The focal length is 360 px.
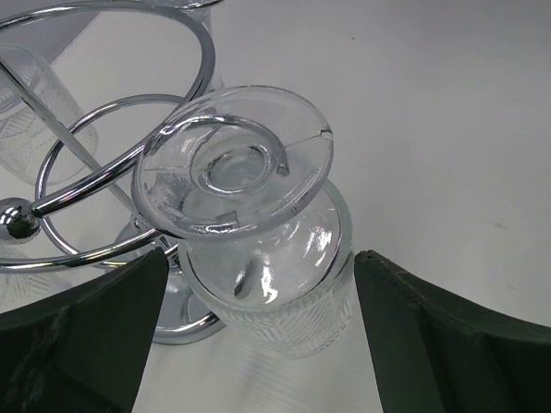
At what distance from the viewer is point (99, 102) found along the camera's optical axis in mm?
483

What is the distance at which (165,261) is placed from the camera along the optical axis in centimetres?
15.6

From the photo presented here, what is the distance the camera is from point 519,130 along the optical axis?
0.408 metres

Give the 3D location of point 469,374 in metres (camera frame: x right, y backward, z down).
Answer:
(0.036, -0.066, 0.031)

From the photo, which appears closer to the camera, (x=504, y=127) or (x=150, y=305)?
(x=150, y=305)

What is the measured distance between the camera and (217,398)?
0.980ft

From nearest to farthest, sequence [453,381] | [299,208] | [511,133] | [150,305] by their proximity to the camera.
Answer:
[453,381], [299,208], [150,305], [511,133]

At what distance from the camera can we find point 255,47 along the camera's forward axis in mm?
511

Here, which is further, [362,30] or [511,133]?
[362,30]

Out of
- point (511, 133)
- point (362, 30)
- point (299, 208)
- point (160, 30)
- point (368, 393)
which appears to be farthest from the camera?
point (160, 30)

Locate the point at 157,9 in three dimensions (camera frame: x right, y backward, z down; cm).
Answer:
(-5.8, -17.8, -9.7)

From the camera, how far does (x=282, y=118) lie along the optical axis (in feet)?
0.362

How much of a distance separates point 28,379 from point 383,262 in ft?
0.337

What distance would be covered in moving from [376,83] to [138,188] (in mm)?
421

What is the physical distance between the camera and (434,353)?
0.080m

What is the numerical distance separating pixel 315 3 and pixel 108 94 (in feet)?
1.088

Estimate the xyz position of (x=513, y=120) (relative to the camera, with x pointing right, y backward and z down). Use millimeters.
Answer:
(271, -415, -98)

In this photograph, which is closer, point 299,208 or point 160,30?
point 299,208

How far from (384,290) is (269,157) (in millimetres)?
55

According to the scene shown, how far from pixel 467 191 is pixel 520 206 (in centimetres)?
5.1

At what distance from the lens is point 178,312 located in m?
0.320

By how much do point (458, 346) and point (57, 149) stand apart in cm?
23.6

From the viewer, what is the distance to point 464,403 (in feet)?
0.224
